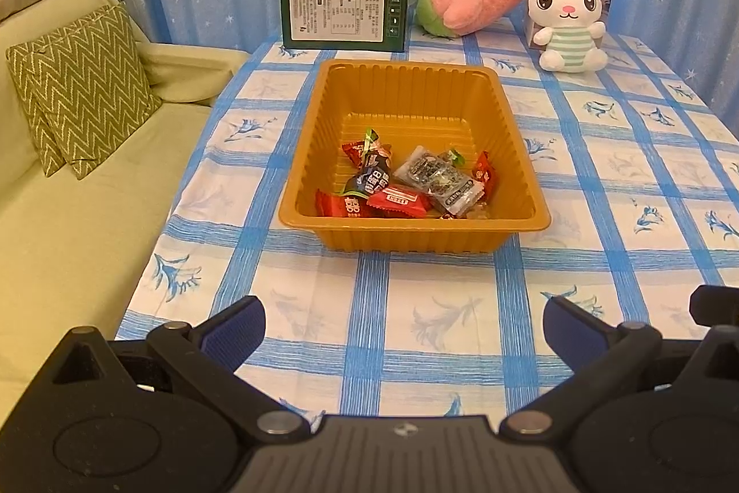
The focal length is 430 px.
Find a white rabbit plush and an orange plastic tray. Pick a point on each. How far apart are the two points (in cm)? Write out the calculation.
White rabbit plush: at (563, 6), depth ≈ 58.9 cm
Orange plastic tray: at (436, 107), depth ≈ 52.8 cm
Gap across the image ≈ 27.9 cm
Depth gap = 58.9 − 52.8 = 6.1 cm
Distance = √(gap across the image² + depth gap²) = √(27.9² + 6.1²) = 28.6 cm
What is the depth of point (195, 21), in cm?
116.6
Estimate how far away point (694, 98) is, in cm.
64.8
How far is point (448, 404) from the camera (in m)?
0.281
